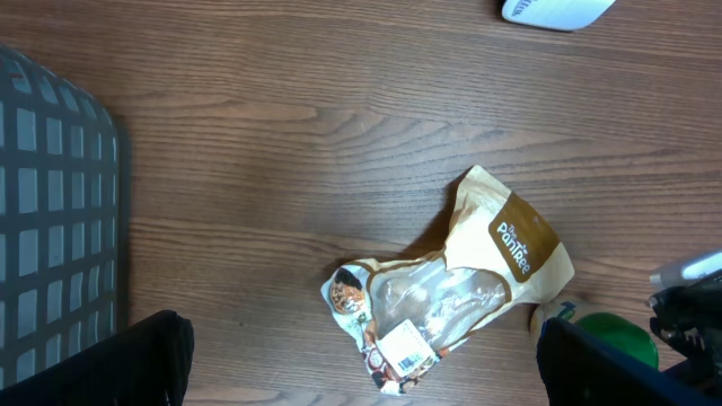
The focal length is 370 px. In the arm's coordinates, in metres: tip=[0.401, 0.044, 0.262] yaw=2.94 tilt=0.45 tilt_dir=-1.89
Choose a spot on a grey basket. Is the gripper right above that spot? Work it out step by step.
Grey basket: pixel (63, 219)
Where the gripper would land: (346, 235)
Error right in the picture ≈ -0.189 m
Error up in the picture ≈ 0.020 m
Picture right, in the arm's axes = (cos(yaw), sin(yaw)) = (cos(2.94), sin(2.94)) = (-0.980, 0.200)
Picture up, in the arm's axes = (-sin(yaw), cos(yaw)) = (-0.200, -0.980)
Move = error right · picture right + error up · picture up = -0.189 · (-0.980, 0.200) + 0.020 · (-0.200, -0.980) = (0.181, -0.057) m
Goal = tip + move = (0.401, 0.044) + (0.181, -0.057) = (0.582, -0.013) m
Length of the move = √(0.181² + (-0.057)²) = 0.190 m
Lined up (within 0.02 m)? 0.190 ≥ 0.02, so no
